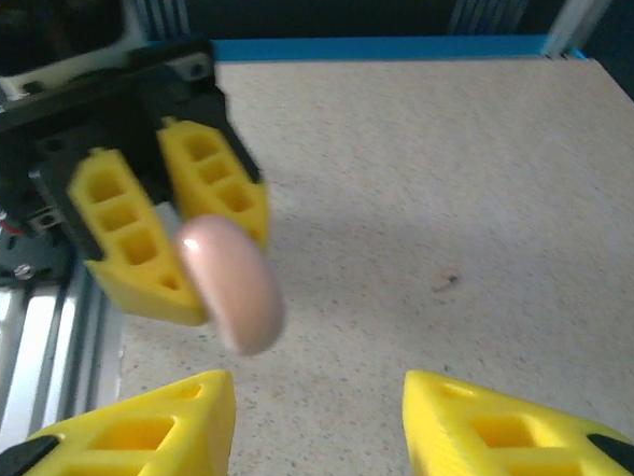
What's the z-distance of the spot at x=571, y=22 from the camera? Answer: around 701 mm
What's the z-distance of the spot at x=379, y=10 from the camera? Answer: around 656 mm
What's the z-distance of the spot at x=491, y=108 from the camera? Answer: around 594 mm
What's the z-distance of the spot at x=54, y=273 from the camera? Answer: around 383 mm
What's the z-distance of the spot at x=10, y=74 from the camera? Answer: around 120 mm
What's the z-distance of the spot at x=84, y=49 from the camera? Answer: around 128 mm
